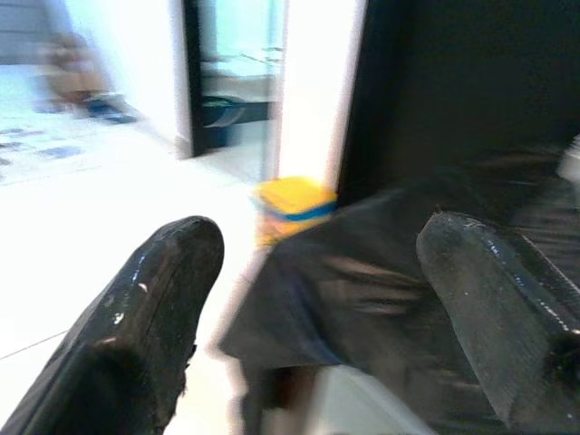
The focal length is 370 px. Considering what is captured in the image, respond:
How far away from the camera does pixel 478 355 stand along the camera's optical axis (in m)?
0.084

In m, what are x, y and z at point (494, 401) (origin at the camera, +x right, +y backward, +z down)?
(0.043, -0.079, 0.040)

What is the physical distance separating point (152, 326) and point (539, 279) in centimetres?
6.8

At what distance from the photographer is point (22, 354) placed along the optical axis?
37.31 inches

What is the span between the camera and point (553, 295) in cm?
6.2

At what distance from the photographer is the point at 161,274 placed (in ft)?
0.230

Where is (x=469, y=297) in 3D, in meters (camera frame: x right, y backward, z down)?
(0.039, -0.082, 0.018)

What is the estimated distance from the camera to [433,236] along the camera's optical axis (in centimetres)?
9.5

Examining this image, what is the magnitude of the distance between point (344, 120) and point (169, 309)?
3.763 feet

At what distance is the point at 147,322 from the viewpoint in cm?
6.3

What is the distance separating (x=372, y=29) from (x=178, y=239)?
3.647 ft

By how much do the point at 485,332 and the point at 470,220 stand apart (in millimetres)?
25

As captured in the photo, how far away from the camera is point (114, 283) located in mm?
68

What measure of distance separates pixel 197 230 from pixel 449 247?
6.1 cm

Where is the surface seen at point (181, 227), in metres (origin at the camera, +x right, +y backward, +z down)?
(-0.027, -0.087, 0.002)

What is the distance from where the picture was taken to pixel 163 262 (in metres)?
0.073

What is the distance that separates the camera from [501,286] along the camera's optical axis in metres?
0.069

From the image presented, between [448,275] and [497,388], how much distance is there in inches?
1.03
